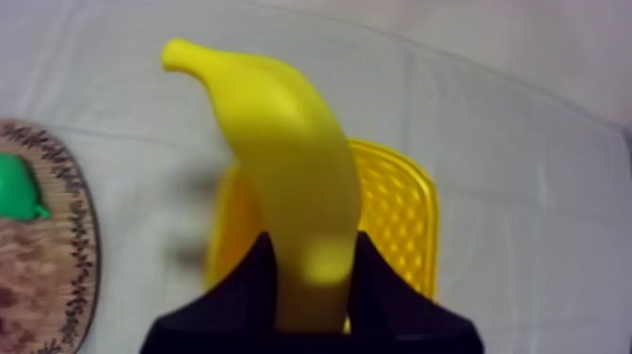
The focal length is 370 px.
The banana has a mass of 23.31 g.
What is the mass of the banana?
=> The banana's mass is 23.31 g.
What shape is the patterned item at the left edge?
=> It looks round, though only part of it is in view.
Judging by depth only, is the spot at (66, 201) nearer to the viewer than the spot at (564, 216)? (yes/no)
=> Yes.
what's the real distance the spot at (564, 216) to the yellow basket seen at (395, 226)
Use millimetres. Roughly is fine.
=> 325 millimetres.
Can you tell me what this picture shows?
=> A gripper holds a yellow banana above a yellow textured container on a pale covered surface, with a patterned round item and a green object at the left edge.
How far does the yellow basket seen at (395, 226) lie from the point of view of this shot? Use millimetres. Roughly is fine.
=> 346 millimetres.
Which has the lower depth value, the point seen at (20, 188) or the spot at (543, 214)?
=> The point seen at (20, 188).
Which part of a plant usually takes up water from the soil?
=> The roots
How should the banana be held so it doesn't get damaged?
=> Grip it gently around the middle with just enough force to keep it from slipping.
